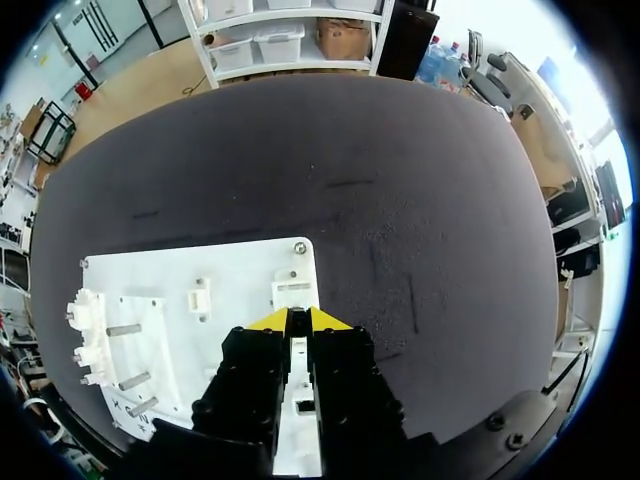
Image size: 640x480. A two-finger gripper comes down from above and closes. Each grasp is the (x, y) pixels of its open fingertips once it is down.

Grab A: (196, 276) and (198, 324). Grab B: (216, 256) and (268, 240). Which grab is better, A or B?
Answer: A

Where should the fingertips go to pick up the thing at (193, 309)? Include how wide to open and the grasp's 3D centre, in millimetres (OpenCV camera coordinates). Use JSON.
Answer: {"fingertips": [[183, 297], [218, 298]], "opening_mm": 34, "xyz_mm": [-87, 52, 149]}

